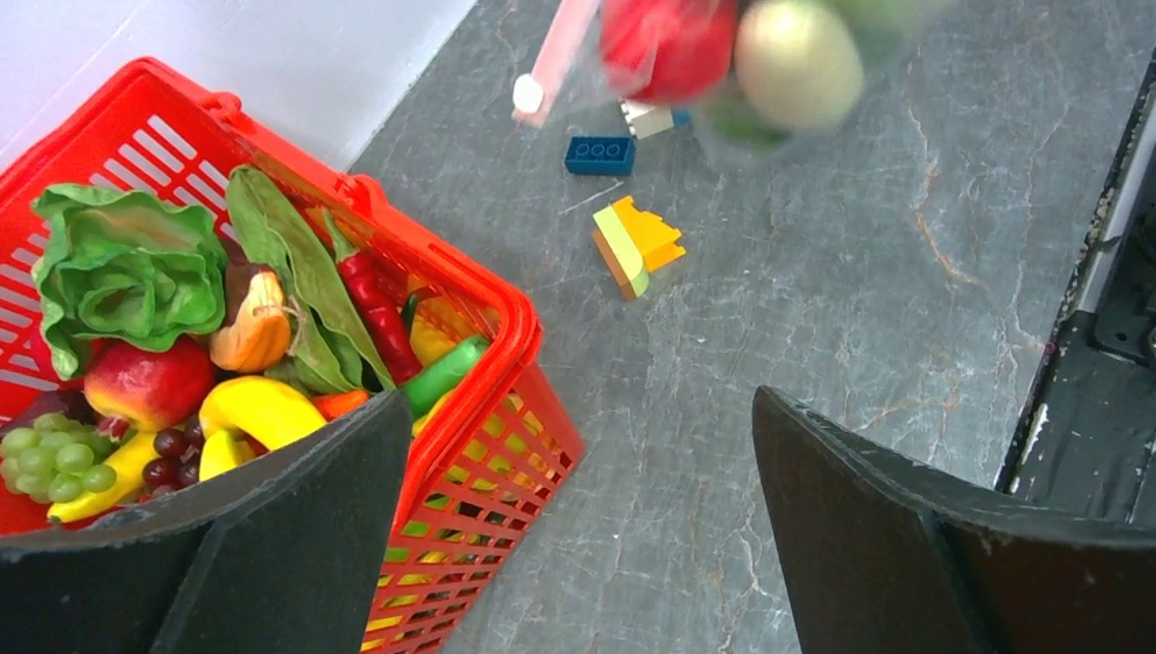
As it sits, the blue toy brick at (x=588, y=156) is 0.022 m tall.
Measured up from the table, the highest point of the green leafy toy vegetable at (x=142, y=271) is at 0.262 m.
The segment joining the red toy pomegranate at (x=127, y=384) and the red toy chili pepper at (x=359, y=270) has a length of 0.172 m.
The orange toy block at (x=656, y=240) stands 0.031 m high.
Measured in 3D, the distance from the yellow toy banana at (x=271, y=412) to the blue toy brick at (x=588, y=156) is 0.368 m.
